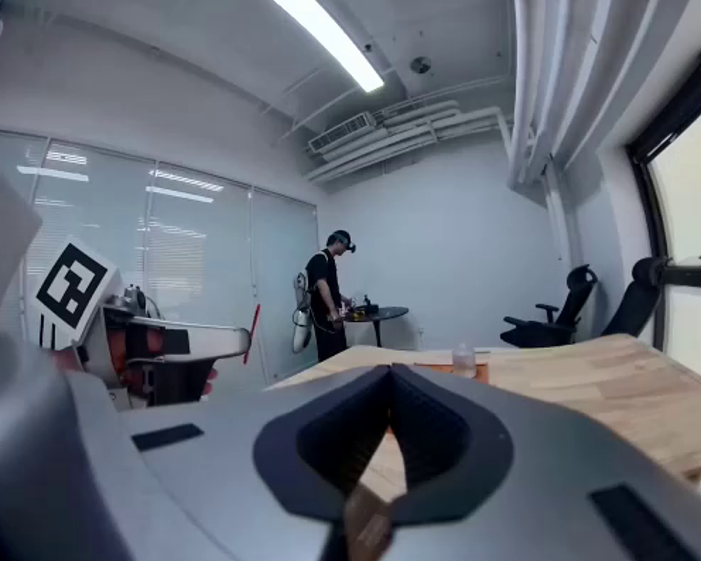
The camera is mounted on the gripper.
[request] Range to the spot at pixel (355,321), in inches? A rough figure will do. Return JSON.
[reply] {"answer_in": 88}
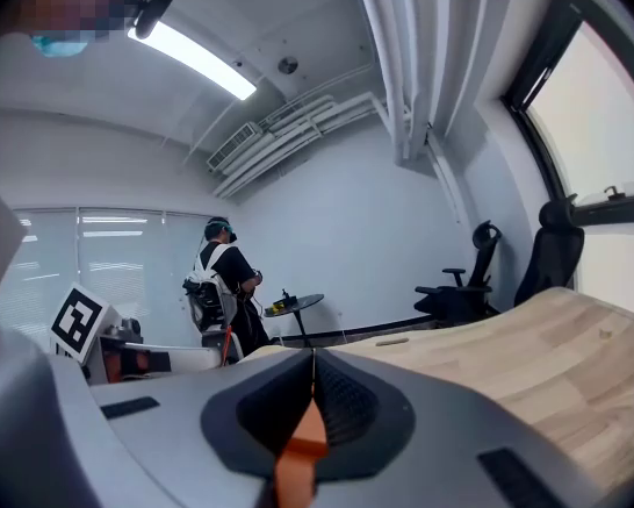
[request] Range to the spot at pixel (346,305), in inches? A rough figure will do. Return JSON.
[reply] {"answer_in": 89}
